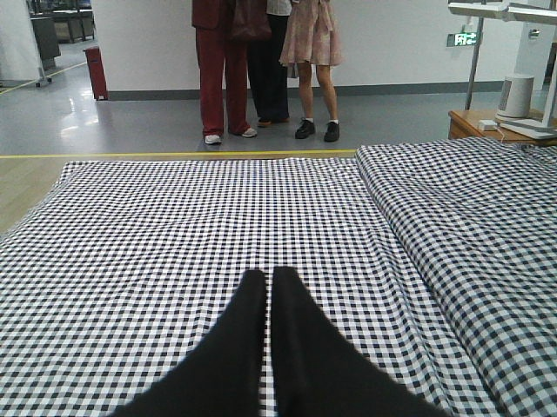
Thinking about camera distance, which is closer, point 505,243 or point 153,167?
point 505,243

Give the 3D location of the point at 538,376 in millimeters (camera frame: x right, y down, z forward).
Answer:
(347, 239, 557)

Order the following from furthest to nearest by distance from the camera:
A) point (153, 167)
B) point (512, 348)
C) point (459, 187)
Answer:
point (153, 167) > point (459, 187) > point (512, 348)

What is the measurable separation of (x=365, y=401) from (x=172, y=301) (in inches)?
31.14

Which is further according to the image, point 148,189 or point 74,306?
point 148,189

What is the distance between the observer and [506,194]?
3.396 ft

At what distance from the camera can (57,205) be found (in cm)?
123.6

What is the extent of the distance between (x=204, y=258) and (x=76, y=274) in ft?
0.875

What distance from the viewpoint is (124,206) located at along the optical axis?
1220mm

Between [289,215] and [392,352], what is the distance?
1.662ft

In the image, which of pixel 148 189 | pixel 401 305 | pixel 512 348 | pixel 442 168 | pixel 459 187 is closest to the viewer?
pixel 512 348

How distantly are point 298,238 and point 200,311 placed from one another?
0.326 metres

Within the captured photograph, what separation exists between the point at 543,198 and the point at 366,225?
39.7cm

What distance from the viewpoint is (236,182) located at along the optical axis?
1348 mm

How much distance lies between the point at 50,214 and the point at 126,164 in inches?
15.47

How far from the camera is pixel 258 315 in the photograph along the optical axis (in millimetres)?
103

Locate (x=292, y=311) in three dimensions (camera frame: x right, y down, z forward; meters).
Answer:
(0.006, 0.028, 0.100)

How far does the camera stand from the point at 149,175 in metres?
1.441

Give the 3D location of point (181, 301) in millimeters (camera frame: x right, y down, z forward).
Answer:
(-164, 211, 824)

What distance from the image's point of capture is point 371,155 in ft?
4.508

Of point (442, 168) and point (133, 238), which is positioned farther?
point (442, 168)

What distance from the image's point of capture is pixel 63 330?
758 millimetres

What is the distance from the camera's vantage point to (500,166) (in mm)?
1175
